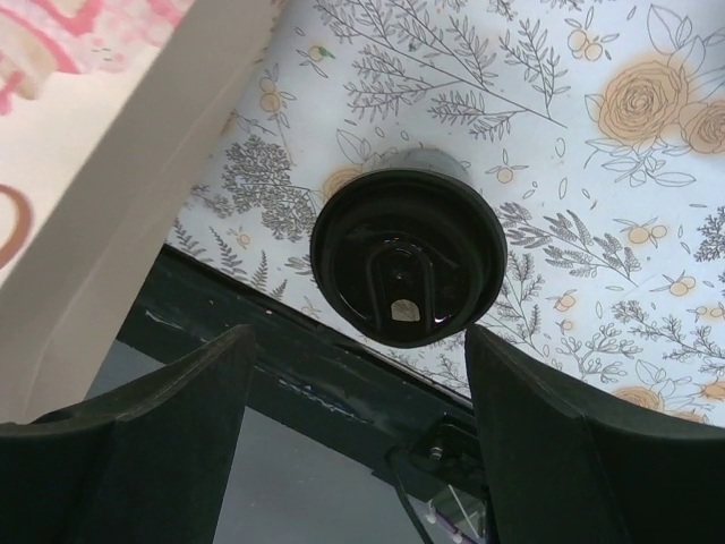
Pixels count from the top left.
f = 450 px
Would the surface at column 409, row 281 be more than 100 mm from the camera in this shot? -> Yes.
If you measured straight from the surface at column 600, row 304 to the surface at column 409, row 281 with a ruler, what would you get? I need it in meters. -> 0.172 m.
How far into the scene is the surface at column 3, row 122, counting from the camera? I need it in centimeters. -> 10.6 cm.
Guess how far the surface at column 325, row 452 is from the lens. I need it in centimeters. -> 43.8 cm.
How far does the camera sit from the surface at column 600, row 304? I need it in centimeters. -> 29.6 cm.
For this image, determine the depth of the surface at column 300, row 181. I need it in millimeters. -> 298 mm.
